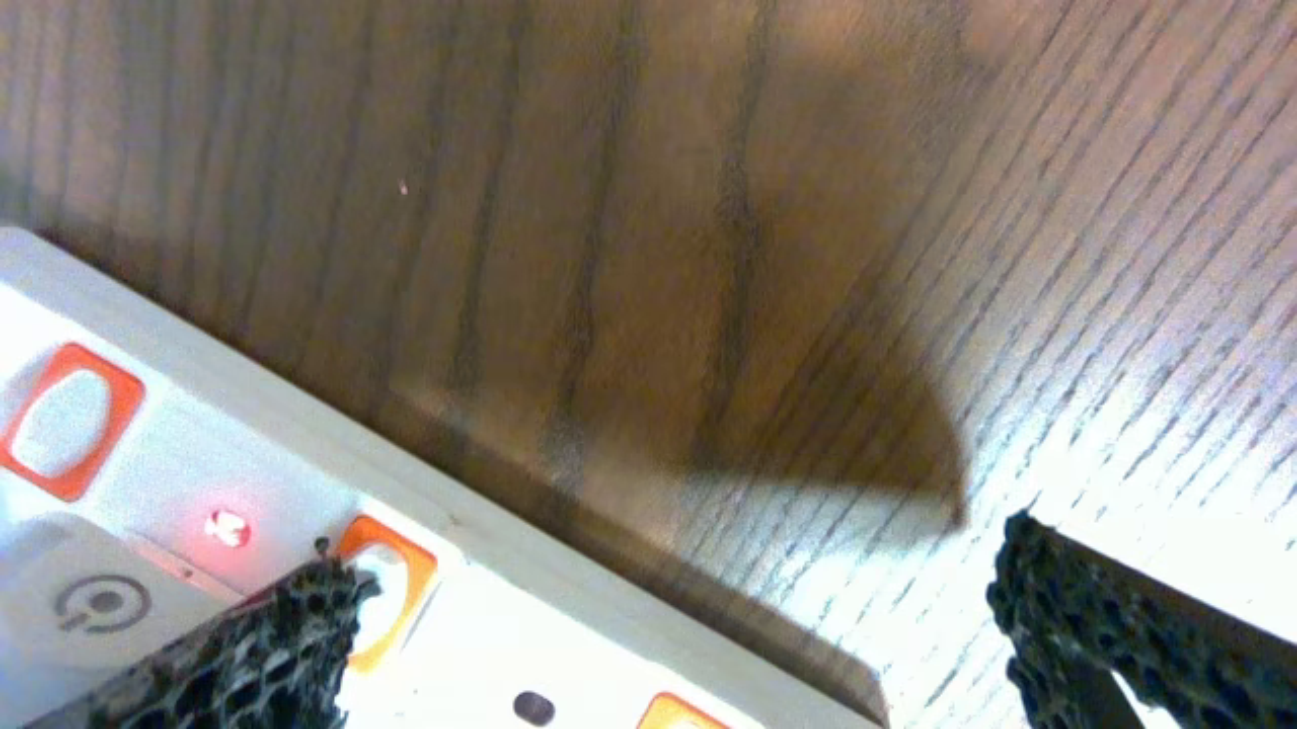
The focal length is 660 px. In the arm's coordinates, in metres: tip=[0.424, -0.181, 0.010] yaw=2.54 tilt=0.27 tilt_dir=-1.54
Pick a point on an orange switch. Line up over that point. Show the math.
Orange switch: at (375, 547)
Going straight down, the gripper lands at: (661, 538)
Error right in the picture ≈ -0.041 m
Error up in the picture ≈ 0.005 m
Picture right, in the arm's axes = (cos(yaw), sin(yaw)) = (cos(2.54), sin(2.54)) = (-0.824, 0.566)
Picture up, in the arm's axes = (-sin(yaw), cos(yaw)) = (-0.566, -0.824)
Move = error right * picture right + error up * picture up = -0.041 * (-0.824, 0.566) + 0.005 * (-0.566, -0.824) = (0.031, -0.027) m
Target = tip + move = (0.424, -0.181) + (0.031, -0.027) = (0.455, -0.208) m
Distance to move = sqrt(0.031^2 + (-0.027)^2) = 0.041 m
Lined up before moving (within 0.02 m)? 0.041 >= 0.02, so no
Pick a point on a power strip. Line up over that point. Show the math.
Power strip: at (183, 472)
Going straight down, the gripper lands at: (661, 538)
Error right in the picture ≈ -0.071 m
Error up in the picture ≈ 0.015 m
Picture right, in the arm's axes = (cos(yaw), sin(yaw)) = (cos(2.54), sin(2.54)) = (-0.824, 0.566)
Picture up, in the arm's axes = (-sin(yaw), cos(yaw)) = (-0.566, -0.824)
Move = error right * picture right + error up * picture up = -0.071 * (-0.824, 0.566) + 0.015 * (-0.566, -0.824) = (0.050, -0.053) m
Target = tip + move = (0.424, -0.181) + (0.050, -0.053) = (0.474, -0.234) m
Distance to move = sqrt(0.050^2 + (-0.053)^2) = 0.073 m
Lined up before moving (within 0.02 m)? 0.073 >= 0.02, so no
